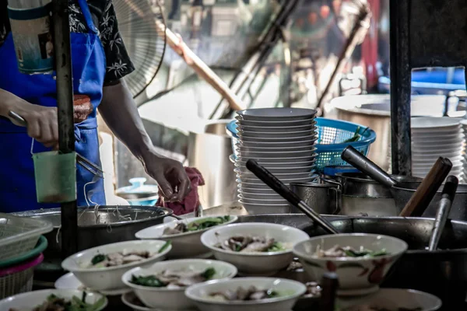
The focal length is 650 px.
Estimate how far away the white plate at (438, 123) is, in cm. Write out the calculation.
Opposite edges: (410, 122), (459, 122)
True size ≈ 29.2 cm
Apparent size = 459 − 410 = 49 px
Distance from the camera = focal length × true size ÷ apparent size = 650 × 29.2 ÷ 49 = 387.3 cm
